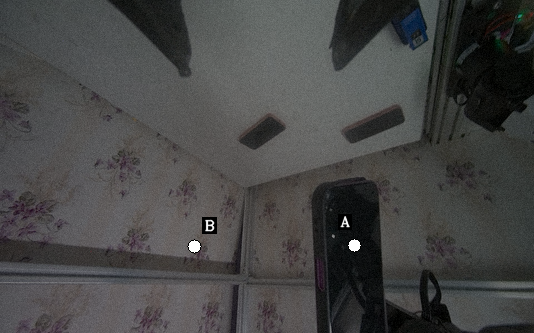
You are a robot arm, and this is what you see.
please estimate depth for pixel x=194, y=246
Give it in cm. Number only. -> 69.1
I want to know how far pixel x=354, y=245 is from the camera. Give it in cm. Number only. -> 13.0
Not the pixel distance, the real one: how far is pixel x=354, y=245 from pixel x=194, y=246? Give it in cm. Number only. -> 68.0
